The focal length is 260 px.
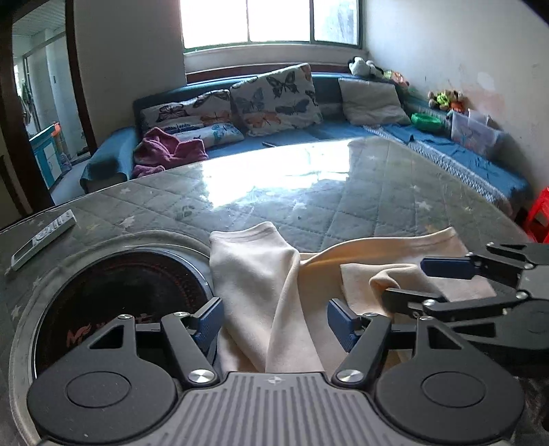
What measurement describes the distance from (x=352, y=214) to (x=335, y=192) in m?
0.06

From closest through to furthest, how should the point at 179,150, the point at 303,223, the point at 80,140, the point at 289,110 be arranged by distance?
1. the point at 303,223
2. the point at 179,150
3. the point at 289,110
4. the point at 80,140

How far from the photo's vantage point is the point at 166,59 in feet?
4.23

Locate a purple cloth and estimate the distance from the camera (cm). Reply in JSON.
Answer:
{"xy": [164, 151], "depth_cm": 113.9}

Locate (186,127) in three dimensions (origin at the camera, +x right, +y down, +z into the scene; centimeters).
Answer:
(-54.6, -69.4, 137.8)

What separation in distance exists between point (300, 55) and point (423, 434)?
277.3 centimetres

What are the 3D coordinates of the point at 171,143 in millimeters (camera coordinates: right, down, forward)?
(-586, -548, 1261)

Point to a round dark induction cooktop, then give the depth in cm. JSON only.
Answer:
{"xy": [113, 302], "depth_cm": 22.1}

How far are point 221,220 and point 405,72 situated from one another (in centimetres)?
261.2

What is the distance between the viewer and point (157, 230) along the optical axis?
1.002 ft

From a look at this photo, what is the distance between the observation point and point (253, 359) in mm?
164

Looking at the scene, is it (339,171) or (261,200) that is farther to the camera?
(339,171)

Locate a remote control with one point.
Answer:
[45, 236]

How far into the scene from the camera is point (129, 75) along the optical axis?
1236 millimetres

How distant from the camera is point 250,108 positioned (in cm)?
151.9

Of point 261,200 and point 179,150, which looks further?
point 179,150

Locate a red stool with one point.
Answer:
[537,210]

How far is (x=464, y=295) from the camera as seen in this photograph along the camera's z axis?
20.2cm

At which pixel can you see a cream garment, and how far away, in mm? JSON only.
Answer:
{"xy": [261, 274], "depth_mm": 209}

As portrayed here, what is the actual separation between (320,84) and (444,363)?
2050mm

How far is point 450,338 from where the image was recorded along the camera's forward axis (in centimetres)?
7.1

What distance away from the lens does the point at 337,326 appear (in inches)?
4.61
